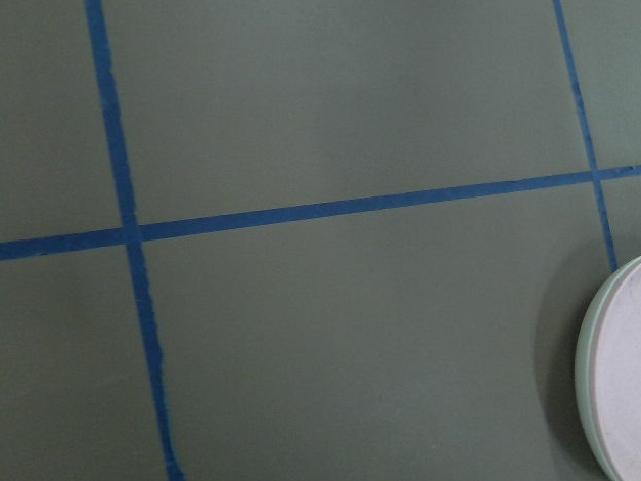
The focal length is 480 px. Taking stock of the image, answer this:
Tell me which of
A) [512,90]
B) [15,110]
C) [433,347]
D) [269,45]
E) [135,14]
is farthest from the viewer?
[512,90]

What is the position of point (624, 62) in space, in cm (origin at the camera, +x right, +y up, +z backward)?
(29.5, 17.3, -46.1)

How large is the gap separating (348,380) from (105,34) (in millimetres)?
269

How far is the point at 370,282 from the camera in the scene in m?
0.338

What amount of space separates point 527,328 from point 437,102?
0.195 meters

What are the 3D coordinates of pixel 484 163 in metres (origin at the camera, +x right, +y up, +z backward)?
(0.133, 0.063, -0.386)

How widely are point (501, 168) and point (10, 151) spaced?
0.346 metres

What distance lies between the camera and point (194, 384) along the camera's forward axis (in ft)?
0.945

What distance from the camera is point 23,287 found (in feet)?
0.857

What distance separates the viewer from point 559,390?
0.391m

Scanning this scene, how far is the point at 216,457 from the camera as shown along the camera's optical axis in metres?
0.288

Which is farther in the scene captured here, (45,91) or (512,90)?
(512,90)

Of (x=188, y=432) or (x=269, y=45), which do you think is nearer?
(x=188, y=432)

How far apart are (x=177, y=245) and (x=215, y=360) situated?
2.96 inches

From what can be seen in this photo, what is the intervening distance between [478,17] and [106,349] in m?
0.378

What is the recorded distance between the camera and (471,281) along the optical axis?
0.370m

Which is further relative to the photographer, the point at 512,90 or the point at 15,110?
the point at 512,90

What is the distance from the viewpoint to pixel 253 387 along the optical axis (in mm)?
301

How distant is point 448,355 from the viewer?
0.355m

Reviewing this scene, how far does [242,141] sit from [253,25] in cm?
8.2

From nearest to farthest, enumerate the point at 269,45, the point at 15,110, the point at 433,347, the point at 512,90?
the point at 15,110 < the point at 269,45 < the point at 433,347 < the point at 512,90

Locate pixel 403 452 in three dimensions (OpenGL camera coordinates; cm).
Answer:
(5.8, -15.0, -33.4)

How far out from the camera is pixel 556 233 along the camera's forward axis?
40.7 cm
